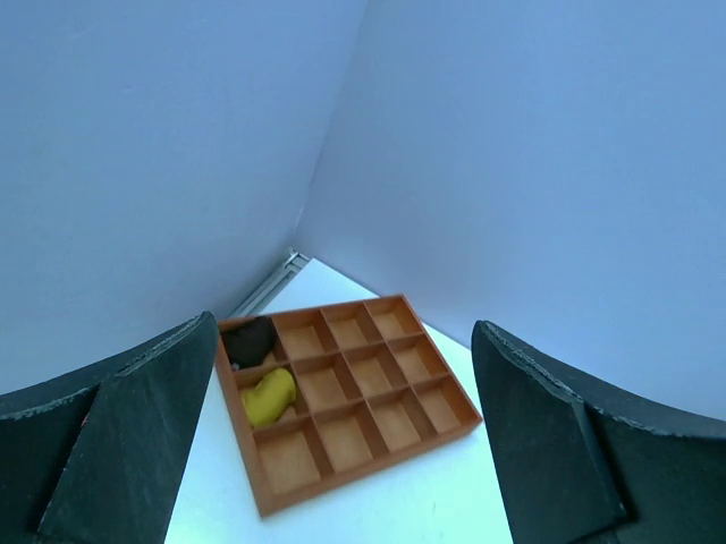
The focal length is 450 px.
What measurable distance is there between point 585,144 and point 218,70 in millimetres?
459

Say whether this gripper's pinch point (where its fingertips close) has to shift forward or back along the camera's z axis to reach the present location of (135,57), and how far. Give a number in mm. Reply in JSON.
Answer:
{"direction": "forward", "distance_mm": 145}

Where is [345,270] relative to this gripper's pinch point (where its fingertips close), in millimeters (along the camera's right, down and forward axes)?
(-25, -27, 720)

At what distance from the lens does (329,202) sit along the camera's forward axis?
2.612ft

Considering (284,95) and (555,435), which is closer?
(555,435)

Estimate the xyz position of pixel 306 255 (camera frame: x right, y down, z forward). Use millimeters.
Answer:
(-108, -39, 887)

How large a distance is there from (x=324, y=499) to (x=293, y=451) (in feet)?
0.234

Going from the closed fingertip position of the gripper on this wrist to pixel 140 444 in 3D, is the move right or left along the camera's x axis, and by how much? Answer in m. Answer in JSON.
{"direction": "left", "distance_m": 0.044}

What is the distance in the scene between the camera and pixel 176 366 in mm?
117

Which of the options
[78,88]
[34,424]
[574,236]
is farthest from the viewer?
[574,236]

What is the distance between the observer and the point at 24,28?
22.6cm

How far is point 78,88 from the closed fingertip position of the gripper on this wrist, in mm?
244

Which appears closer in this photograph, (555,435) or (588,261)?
(555,435)

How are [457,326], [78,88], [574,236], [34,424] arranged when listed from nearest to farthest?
[34,424]
[78,88]
[574,236]
[457,326]

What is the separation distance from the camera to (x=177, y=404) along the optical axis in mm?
119

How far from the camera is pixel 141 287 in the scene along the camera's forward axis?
17.72 inches

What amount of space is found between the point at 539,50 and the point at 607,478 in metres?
0.592

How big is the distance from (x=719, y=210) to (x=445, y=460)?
0.496m

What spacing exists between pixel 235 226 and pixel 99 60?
32.1 cm

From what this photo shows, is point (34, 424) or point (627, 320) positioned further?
point (627, 320)

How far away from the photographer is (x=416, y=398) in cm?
67.2

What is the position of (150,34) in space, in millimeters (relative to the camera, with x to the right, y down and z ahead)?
(-142, -162, 296)

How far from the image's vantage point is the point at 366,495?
1.904 feet

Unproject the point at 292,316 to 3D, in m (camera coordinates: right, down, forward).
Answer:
(-0.108, 0.065, 0.694)

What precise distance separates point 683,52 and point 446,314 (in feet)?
1.661

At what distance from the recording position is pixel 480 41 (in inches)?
22.05

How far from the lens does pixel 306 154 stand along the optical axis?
689mm
